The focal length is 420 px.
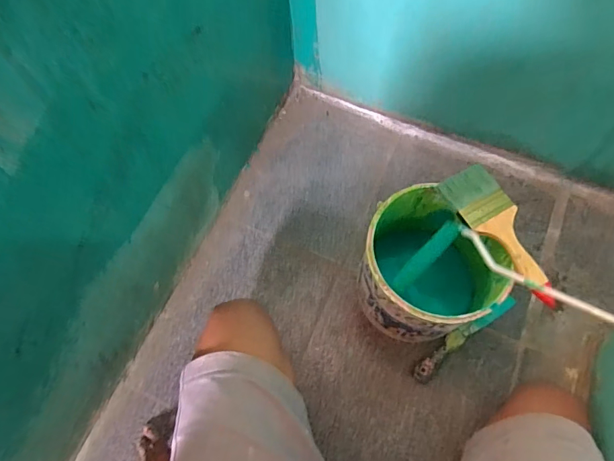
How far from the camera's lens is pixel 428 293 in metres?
0.66

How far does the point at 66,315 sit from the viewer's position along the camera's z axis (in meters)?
0.47

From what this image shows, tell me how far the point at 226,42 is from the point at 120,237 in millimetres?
284

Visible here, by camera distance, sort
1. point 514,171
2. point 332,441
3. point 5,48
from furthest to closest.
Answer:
point 514,171 → point 332,441 → point 5,48

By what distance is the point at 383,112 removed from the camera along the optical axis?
0.82 meters

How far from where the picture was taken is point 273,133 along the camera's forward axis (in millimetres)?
828

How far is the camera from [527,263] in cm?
50.6

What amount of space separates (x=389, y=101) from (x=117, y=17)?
1.733 feet

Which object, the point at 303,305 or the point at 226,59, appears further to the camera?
the point at 303,305

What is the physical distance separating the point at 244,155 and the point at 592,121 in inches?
21.94

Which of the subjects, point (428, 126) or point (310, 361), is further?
point (428, 126)

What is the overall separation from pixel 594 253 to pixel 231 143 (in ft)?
2.09

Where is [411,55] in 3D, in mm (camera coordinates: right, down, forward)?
(167, -280, 679)

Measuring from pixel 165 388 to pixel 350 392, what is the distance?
0.28 meters

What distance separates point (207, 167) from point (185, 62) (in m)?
0.18

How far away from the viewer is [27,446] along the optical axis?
492 millimetres

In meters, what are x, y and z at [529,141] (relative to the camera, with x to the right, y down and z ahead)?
(0.373, -0.149, 0.711)

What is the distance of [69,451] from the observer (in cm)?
59.5

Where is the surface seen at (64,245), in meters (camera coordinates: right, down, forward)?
(-0.241, 0.015, 0.421)

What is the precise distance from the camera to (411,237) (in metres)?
0.64

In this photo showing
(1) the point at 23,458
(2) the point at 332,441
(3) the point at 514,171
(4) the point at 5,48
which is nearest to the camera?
(4) the point at 5,48

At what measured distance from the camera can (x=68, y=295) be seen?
45.6 centimetres

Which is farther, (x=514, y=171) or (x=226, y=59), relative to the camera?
(x=514, y=171)
